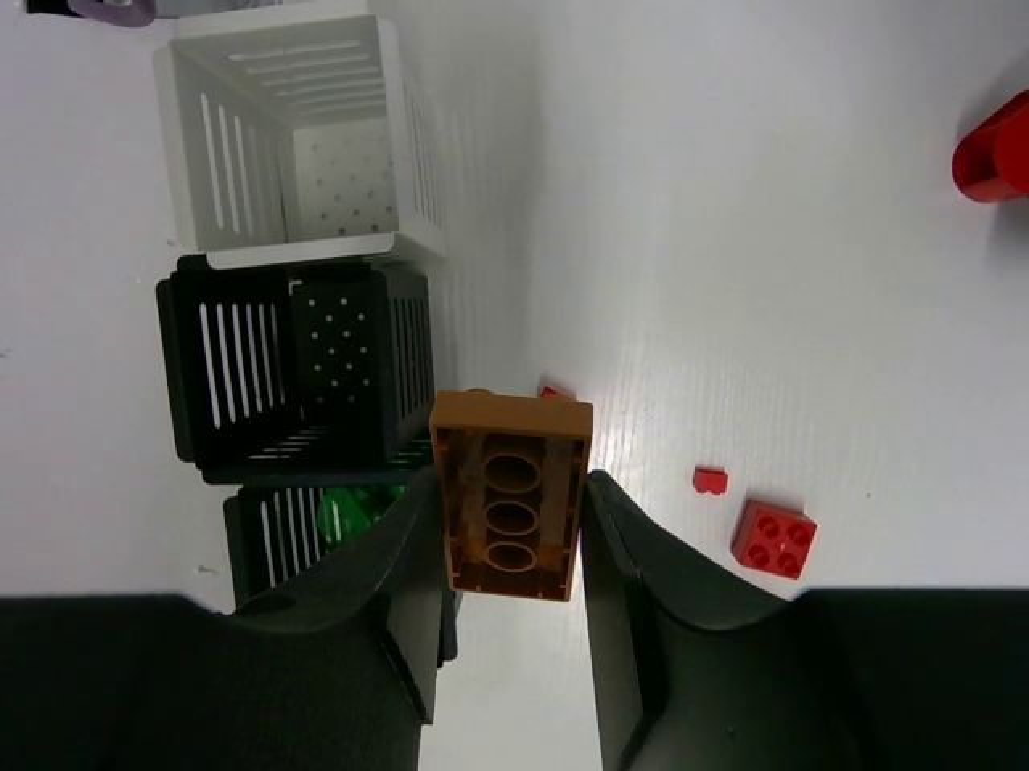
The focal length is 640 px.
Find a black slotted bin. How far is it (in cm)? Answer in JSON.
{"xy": [298, 365], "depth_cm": 33.5}
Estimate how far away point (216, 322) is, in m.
0.257
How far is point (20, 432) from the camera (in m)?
0.341
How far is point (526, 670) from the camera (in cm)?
35.6
